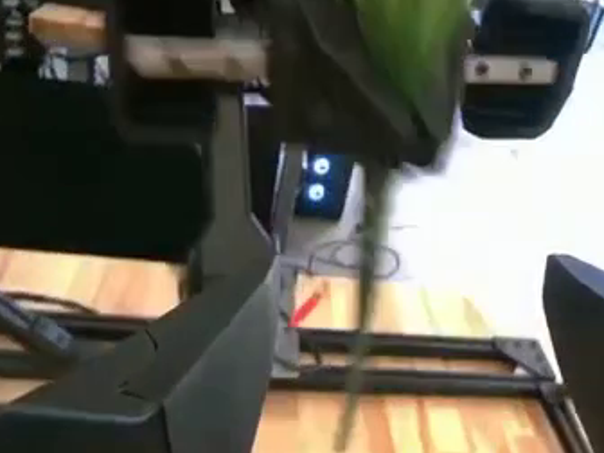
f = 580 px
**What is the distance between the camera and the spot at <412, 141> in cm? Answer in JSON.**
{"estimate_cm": 15.5}

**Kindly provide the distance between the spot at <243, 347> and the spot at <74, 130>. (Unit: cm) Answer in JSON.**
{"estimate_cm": 159.0}

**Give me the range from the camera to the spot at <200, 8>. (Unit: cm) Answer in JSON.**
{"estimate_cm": 20.8}

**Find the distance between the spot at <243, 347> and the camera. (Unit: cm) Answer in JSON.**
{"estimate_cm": 8.4}

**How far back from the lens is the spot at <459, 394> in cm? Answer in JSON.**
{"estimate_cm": 64.2}

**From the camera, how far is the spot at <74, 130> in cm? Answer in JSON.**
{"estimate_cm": 154.7}

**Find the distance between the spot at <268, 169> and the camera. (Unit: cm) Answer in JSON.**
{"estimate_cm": 151.0}

